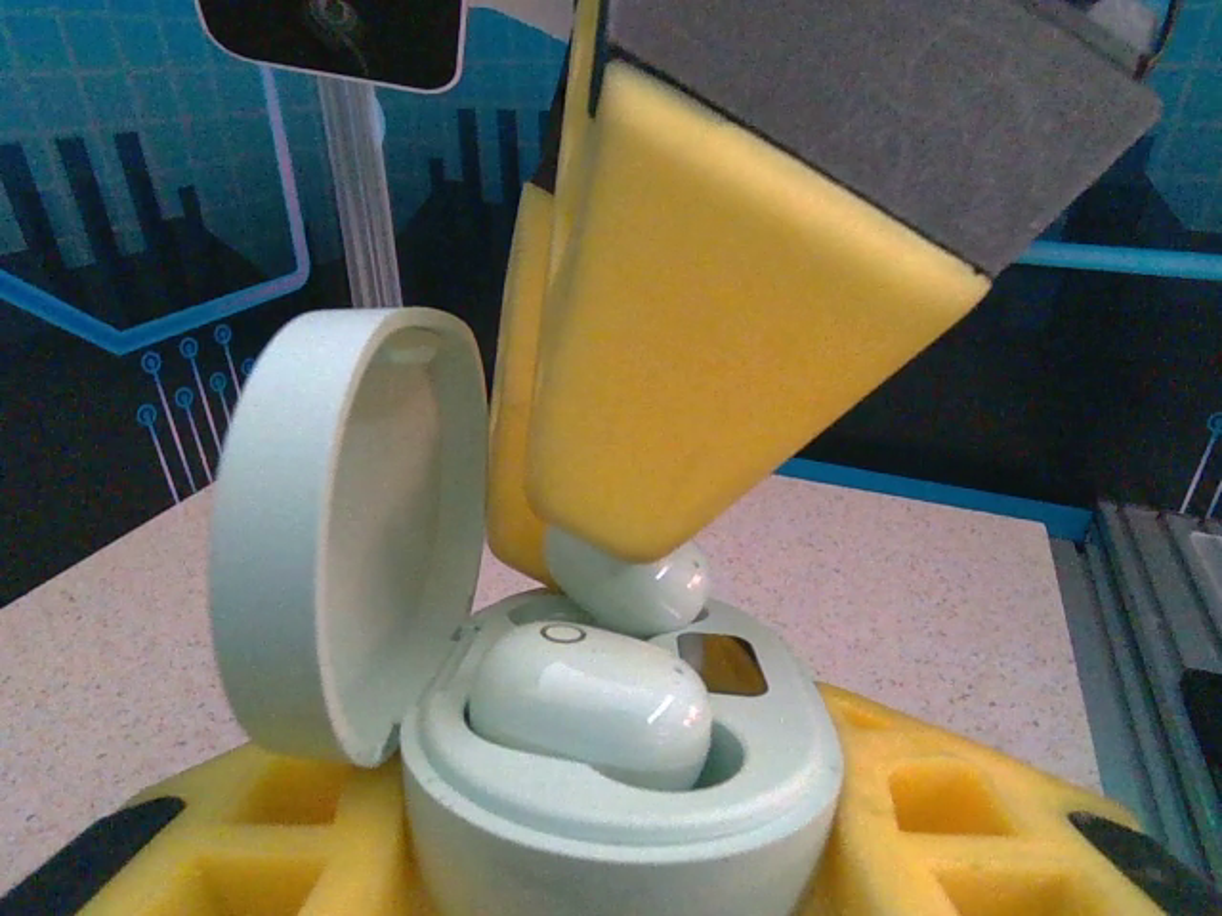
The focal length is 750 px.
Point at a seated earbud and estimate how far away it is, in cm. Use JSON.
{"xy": [575, 691], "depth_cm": 6.3}
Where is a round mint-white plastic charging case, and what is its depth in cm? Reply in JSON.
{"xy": [350, 638], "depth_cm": 7.2}
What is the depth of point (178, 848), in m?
0.059
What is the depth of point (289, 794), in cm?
7.0
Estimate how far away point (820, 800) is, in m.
0.061
